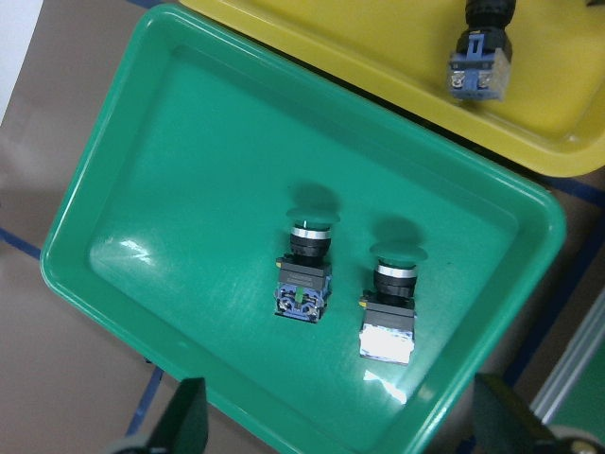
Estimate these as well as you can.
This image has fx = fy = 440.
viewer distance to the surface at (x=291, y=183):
33.3 cm
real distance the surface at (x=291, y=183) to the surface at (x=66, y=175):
20.5 cm
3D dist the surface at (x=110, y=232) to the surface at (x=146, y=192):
4.9 cm
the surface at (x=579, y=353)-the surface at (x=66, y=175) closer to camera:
The surface at (x=579, y=353)
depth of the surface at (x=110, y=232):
37.6 cm
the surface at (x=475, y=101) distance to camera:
29.3 cm
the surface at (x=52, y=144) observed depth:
38.6 cm
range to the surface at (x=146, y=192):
36.5 cm
